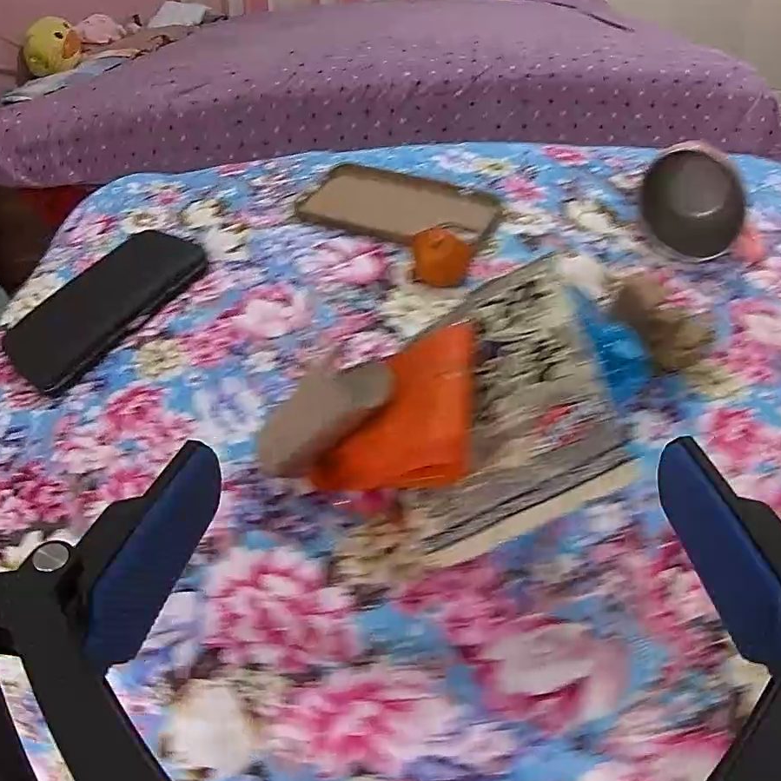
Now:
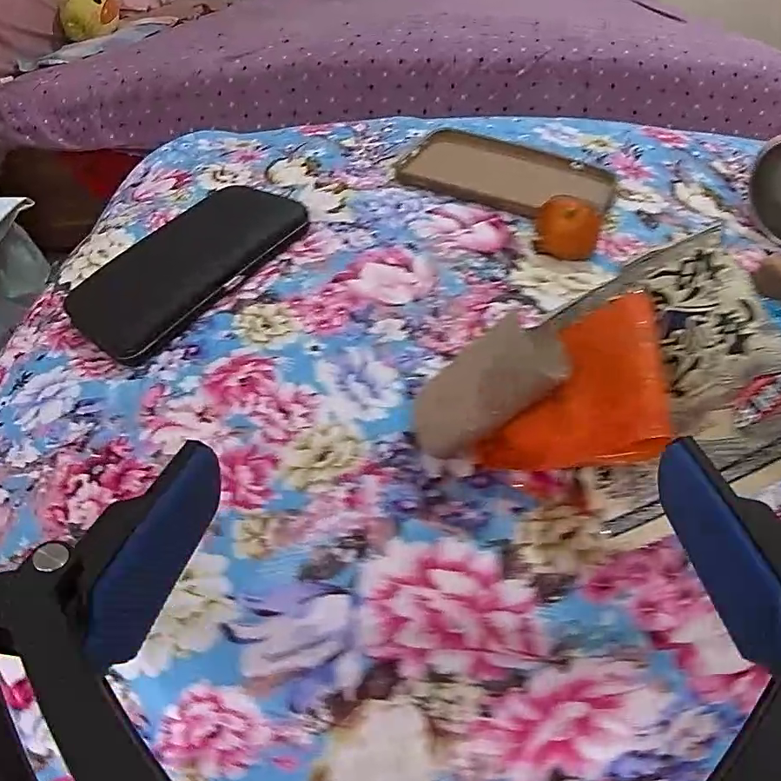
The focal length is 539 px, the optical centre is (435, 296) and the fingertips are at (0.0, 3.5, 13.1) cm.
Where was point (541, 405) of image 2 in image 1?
[361, 431]
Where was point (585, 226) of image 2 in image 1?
[454, 254]
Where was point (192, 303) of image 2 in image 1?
[101, 342]
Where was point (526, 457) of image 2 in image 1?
[344, 479]
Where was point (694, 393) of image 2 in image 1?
[499, 420]
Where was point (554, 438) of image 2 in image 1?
[370, 461]
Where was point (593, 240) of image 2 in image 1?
[465, 267]
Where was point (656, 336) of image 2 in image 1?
[470, 366]
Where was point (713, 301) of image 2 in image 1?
[530, 329]
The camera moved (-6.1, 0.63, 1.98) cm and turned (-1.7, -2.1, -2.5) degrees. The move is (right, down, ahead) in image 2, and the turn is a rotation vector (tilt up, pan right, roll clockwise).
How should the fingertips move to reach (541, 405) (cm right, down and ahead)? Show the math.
Match in image 1: (361, 431)
Lens distortion: small
Corrected for the turn = (361, 431) rotated by (1.7, 2.1, 2.5) degrees = (376, 411)
Disparity in x = 376 − 541 = -165 px
Pixels from centre = 376 − 435 = -59 px
Depth = (focal length × move right − pixels from centre × move ahead) ÷ disparity = (539 × (-6.1) − (-59) × 1.98) ÷ (-165) = (-3287.9 − (-116.82)) ÷ (-165) = -3171.08 ÷ (-165) = 19.2 cm
Right of the camera ≈ 3.9 cm
Down from the camera ≈ 4.0 cm
Offset = (right, down, depth) − fingertips = (3.9, 4.0, 19.2) − (0.0, 3.5, 13.1) = (3.9, 0.5, 6.1) cm
Would closing now pinch that exact spot? no
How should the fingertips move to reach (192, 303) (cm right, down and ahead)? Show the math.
Match in image 1: (101, 342)
Lens distortion: too large to triangulate
Depth ≈ 25.9 cm
Right of the camera ≈ -12.6 cm
Down from the camera ≈ 0.4 cm
Offset = (right, down, depth) − fingertips = (-12.6, 0.4, 25.9) − (0.0, 3.5, 13.1) = (-12.6, -3.1, 12.8) cm
Would closing now pinch that exact spot? no
